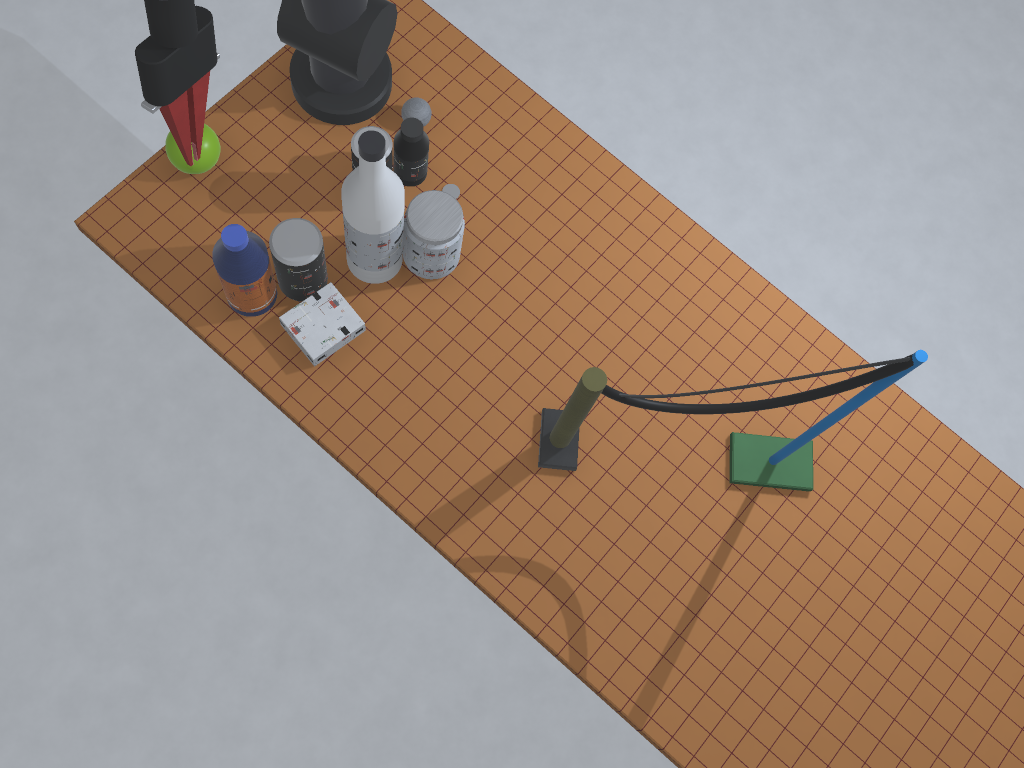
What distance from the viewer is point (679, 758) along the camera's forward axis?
1.287m

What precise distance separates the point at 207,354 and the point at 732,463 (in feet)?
3.872

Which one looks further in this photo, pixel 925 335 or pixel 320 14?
pixel 925 335

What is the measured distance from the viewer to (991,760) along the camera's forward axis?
132.9 cm

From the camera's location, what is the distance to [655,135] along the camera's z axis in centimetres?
241.6

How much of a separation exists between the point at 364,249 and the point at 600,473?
421 millimetres

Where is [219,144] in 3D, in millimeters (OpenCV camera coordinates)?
(-397, -325, 1435)

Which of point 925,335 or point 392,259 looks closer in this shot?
point 392,259

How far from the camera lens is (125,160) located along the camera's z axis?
2248mm

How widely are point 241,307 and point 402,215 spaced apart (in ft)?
0.827

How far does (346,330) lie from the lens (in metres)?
1.381

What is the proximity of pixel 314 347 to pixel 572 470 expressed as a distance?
1.220 ft

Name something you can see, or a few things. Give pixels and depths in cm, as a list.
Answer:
- bottle (411,152): 140.7 cm
- ball (416,110): 148.1 cm

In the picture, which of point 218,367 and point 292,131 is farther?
point 218,367

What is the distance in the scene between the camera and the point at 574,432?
51.64 inches

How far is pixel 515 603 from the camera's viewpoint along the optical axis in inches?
52.09

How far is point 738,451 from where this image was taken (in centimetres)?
140.4

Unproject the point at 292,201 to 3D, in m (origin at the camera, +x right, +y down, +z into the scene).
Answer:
(-0.304, -0.252, 1.461)
